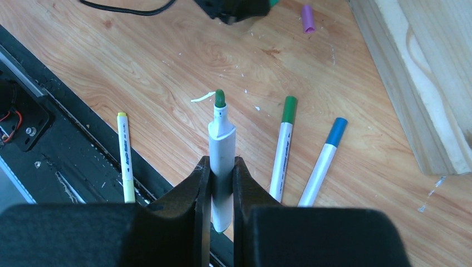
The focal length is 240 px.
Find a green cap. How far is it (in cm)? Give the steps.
Location: (290, 99)
Opposite edges: (287, 121), (292, 96)
Size in pixels = √((292 - 287)² + (121 - 96)²) = 25 px
Physical size ≈ 2.9 cm
Distance from the camera = focal length · physical size / size in pixels = 240 · 2.9 / 25 = 27.8 cm
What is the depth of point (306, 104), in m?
0.267
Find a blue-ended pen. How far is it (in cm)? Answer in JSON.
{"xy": [327, 155], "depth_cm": 24.3}
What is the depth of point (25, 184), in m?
0.351
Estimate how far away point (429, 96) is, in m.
0.190
